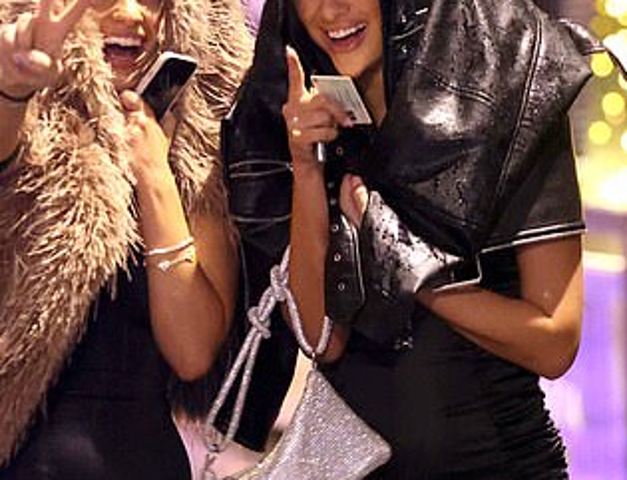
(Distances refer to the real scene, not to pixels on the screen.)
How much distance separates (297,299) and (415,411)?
270 mm

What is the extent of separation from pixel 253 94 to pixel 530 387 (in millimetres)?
677

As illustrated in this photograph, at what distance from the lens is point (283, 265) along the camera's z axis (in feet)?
28.5

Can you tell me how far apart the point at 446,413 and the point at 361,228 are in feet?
1.12

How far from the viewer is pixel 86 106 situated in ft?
29.4

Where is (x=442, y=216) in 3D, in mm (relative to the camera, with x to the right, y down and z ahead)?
(208, -38, 8393)

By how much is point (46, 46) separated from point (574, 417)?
40.1ft

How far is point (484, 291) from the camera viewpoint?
27.9 ft

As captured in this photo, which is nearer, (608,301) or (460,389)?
(460,389)

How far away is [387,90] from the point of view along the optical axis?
8677 mm

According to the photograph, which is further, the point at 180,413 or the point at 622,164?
the point at 622,164

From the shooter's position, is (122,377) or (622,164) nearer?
(122,377)

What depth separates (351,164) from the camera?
8776 mm

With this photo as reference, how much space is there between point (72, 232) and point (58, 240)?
0.03m

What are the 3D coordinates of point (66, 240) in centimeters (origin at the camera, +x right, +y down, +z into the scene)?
(-41, 0, 866)

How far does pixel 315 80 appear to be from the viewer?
27.4 ft

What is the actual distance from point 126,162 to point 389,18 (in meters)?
0.60

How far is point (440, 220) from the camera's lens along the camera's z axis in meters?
8.41

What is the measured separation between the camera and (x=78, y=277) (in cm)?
865

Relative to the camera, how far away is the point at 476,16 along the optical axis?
8562mm

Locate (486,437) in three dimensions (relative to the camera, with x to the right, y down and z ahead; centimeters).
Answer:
(29, 32, 860)
